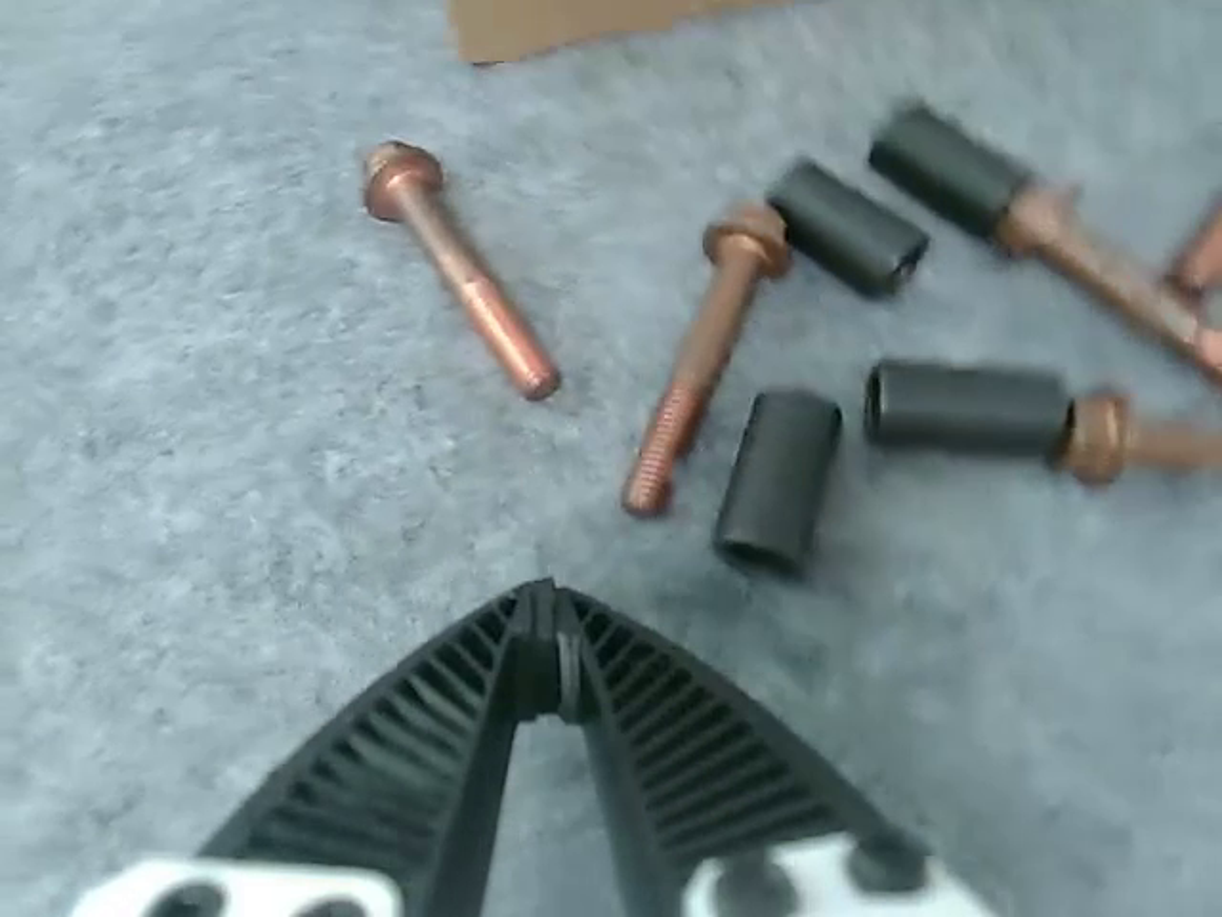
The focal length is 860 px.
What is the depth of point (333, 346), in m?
0.201
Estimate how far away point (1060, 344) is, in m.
0.188
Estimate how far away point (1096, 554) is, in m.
0.167
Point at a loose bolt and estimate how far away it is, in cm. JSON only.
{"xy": [695, 363], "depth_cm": 18.1}
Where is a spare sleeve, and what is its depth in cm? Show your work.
Location: (778, 478)
Opposite edges: (755, 565), (804, 390)
Size in pixels = √((804 − 755)² + (565 − 390)²) = 182 px
Physical size ≈ 3.6 cm
Depth = focal length × physical size ÷ size in pixels = 860 × 3.6 ÷ 182 = 17.0 cm
